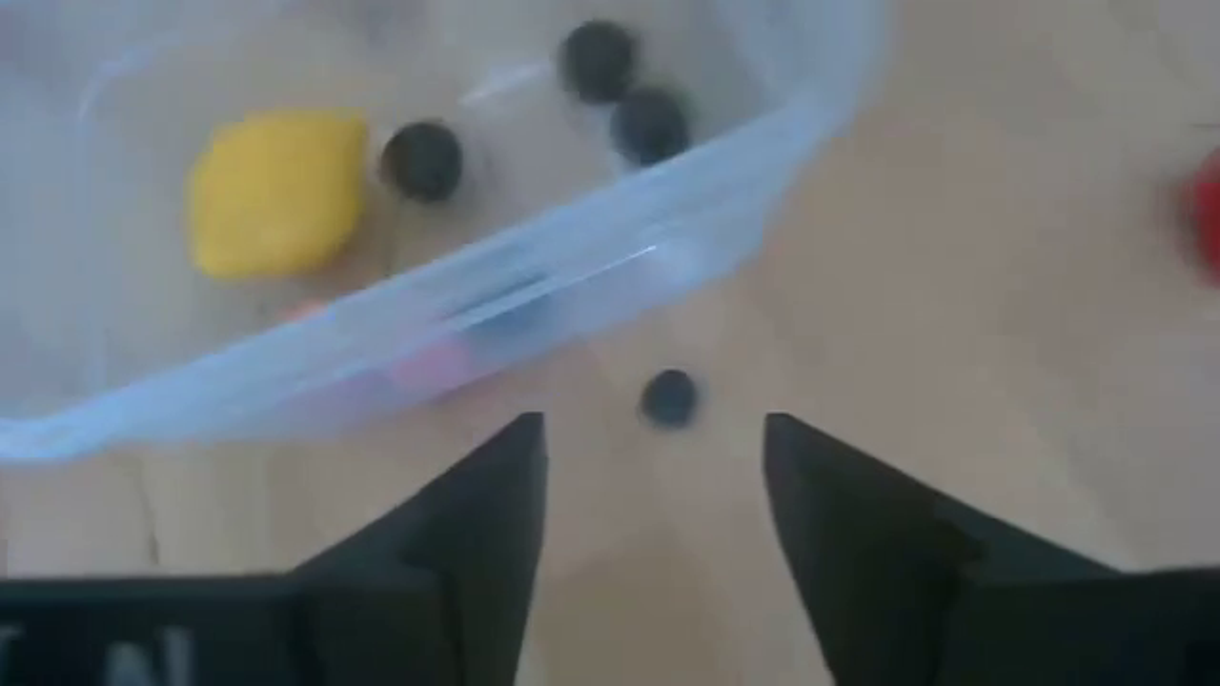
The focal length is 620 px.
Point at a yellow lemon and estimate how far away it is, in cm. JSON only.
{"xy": [281, 187], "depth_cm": 18.7}
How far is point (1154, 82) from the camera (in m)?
0.183
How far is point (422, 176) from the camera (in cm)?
19.9
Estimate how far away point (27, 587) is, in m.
0.034
